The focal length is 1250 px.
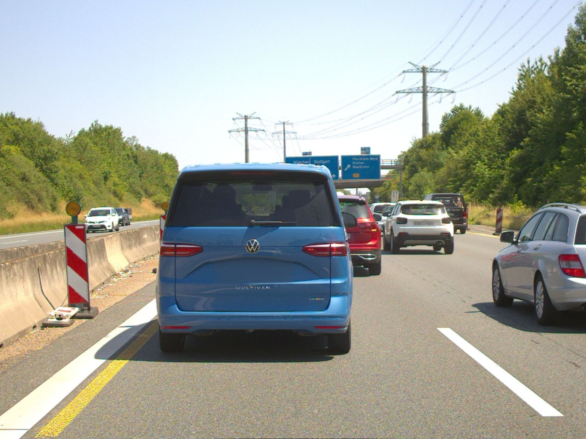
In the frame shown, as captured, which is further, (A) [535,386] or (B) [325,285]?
(B) [325,285]

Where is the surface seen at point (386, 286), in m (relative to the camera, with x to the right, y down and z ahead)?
(1.61, 1.16, 21.55)

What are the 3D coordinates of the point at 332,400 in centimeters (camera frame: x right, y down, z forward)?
(29, 136, 948)

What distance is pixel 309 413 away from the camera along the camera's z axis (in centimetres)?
885

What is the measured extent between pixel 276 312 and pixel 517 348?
280cm

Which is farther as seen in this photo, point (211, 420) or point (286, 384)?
point (286, 384)

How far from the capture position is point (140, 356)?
12162mm

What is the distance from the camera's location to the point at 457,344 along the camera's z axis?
528 inches

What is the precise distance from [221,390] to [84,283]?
6628 millimetres

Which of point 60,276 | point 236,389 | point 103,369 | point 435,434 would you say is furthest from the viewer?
point 60,276

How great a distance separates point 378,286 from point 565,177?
55677 millimetres

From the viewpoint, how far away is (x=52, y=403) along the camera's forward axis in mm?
9373

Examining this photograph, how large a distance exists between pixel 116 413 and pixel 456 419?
240 cm

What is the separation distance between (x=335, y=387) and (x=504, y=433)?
7.61 feet

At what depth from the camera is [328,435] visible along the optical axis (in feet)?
26.5

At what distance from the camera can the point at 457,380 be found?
1052 centimetres

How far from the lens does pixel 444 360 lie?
11932 millimetres

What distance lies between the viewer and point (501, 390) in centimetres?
1013

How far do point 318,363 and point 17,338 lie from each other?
11.0 ft

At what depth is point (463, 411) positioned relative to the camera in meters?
9.10

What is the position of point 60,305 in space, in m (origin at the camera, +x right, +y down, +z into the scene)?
(-2.99, 1.10, 16.16)

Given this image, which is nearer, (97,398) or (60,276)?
(97,398)

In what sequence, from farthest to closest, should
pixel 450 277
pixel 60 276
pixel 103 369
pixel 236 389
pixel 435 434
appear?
pixel 450 277, pixel 60 276, pixel 103 369, pixel 236 389, pixel 435 434
